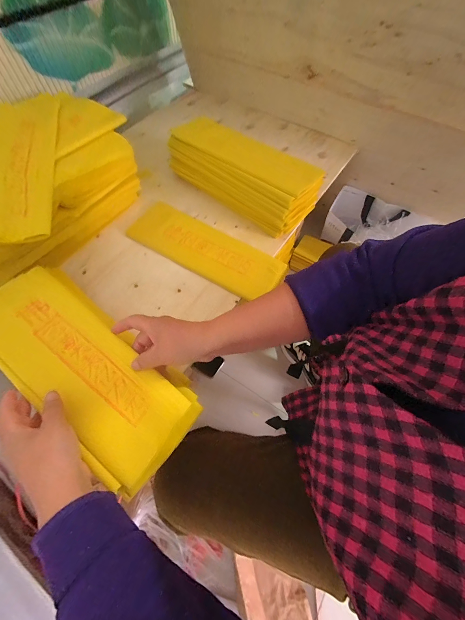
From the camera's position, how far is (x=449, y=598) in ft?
0.43

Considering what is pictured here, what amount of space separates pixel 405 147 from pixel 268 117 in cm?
41.3

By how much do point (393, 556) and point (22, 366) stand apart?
1.407 ft

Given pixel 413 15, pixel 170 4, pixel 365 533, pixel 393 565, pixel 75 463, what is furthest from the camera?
pixel 170 4

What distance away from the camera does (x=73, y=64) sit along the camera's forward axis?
0.65 m

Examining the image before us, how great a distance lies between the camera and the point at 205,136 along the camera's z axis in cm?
58.2

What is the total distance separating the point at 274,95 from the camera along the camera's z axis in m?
0.78

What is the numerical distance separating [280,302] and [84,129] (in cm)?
55.1

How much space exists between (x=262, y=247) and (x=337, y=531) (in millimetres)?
518

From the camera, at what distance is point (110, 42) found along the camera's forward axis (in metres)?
0.70

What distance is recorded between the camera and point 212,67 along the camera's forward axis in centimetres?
82.6

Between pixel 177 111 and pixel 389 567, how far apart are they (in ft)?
3.82

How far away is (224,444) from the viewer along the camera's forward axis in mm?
408

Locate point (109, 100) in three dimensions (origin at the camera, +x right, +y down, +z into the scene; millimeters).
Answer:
(-377, -644, 790)

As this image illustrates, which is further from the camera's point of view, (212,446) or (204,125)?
(204,125)

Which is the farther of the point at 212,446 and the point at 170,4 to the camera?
the point at 170,4

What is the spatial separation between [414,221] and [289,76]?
0.60 meters

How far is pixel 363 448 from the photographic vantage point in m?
0.20

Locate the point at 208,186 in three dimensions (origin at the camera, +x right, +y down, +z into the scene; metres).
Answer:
(-0.058, -0.292, 0.610)

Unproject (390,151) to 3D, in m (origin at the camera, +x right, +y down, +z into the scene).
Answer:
(0.450, -0.451, 0.733)

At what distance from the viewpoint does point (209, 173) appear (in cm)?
58.4

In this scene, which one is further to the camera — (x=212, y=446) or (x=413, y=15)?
(x=413, y=15)

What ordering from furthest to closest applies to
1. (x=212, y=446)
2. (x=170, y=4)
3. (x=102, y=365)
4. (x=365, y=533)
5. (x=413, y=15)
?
1. (x=170, y=4)
2. (x=413, y=15)
3. (x=212, y=446)
4. (x=102, y=365)
5. (x=365, y=533)
